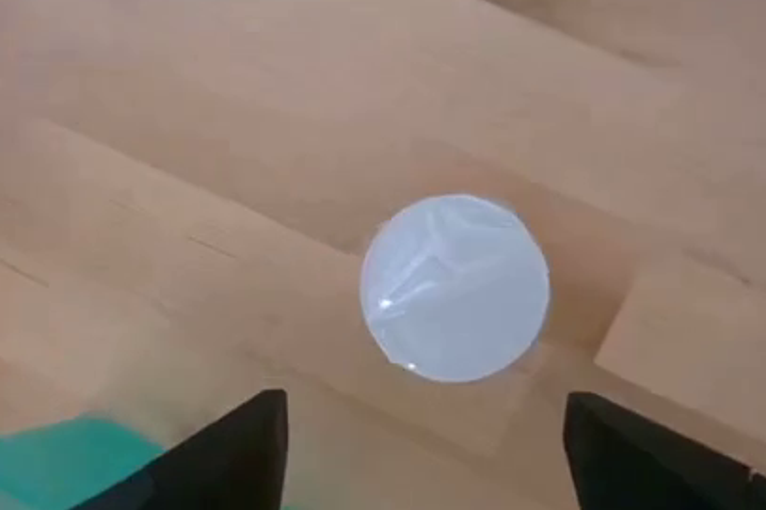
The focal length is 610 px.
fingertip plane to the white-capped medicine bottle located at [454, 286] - 0.04 metres.
